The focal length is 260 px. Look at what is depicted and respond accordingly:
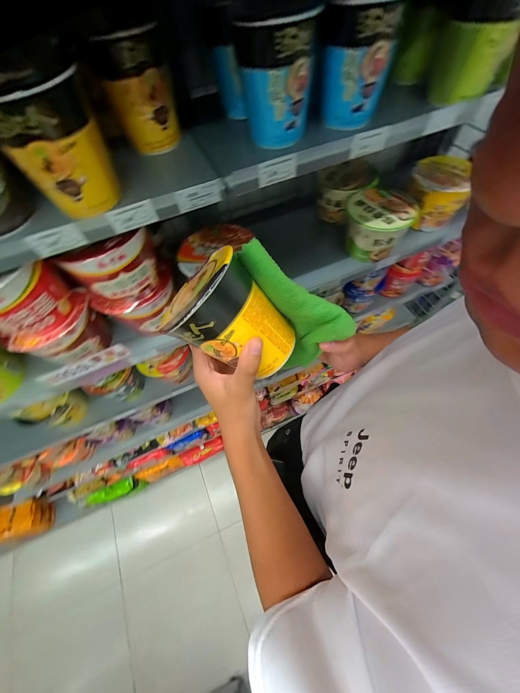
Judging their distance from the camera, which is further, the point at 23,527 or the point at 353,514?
the point at 23,527

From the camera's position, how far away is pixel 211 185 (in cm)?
32.0

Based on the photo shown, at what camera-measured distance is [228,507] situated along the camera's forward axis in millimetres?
1411

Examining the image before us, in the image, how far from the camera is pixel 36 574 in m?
1.411

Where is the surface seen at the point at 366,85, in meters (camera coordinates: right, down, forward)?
(0.136, -0.333, 0.329)

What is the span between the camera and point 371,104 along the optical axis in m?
0.351

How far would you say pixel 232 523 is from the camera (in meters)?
1.359

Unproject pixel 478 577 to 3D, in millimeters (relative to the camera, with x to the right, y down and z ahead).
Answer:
(91, 96, 107)

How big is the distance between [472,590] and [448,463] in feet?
0.177

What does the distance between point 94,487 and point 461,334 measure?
55.98 inches

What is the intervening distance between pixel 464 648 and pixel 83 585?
2134 millimetres

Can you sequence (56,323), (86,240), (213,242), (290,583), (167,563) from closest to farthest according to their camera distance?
(290,583), (86,240), (56,323), (213,242), (167,563)

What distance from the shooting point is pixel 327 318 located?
0.862 ft

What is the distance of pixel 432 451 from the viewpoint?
0.508 feet

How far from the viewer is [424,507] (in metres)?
0.142

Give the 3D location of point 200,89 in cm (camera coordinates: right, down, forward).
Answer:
(-11.2, -48.0, 48.3)

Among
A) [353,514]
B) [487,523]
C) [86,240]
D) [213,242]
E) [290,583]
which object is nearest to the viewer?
[487,523]

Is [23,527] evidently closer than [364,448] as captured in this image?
No

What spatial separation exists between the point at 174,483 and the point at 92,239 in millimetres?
1490

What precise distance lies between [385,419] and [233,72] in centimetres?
55.7

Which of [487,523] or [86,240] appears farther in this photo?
[86,240]

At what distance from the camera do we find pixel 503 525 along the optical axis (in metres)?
0.111

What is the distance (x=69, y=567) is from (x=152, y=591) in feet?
2.287
